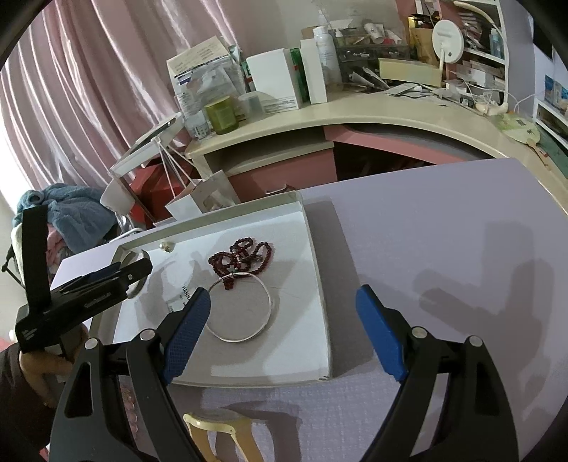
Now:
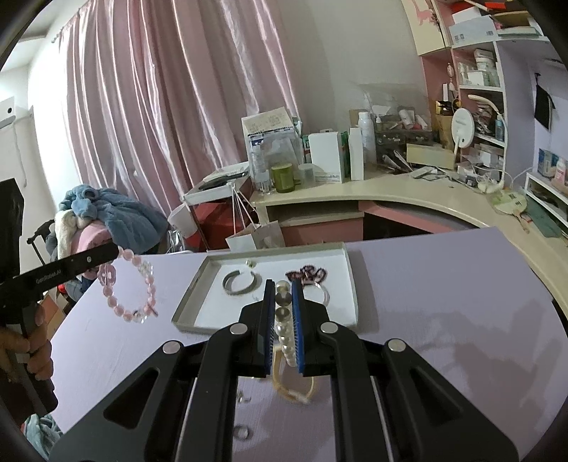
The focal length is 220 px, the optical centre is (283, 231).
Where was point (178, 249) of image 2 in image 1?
[127, 228]
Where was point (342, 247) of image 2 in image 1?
[297, 201]
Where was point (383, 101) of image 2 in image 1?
[344, 16]
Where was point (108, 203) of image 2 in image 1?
[53, 201]
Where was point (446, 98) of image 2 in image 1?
[421, 12]
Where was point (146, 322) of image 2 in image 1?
hidden
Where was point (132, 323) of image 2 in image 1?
hidden
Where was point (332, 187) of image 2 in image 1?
[287, 115]
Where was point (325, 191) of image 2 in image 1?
[278, 120]
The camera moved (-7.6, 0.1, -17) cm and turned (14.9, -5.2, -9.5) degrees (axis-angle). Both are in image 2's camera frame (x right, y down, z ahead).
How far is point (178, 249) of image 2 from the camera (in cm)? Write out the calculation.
Same point in image 1: (127, 228)
Lens distortion: too large to triangulate
Depth: about 94.3 cm
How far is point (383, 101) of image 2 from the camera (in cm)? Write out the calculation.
Same point in image 1: (344, 16)
Lens distortion: too large to triangulate
Depth: about 83.3 cm
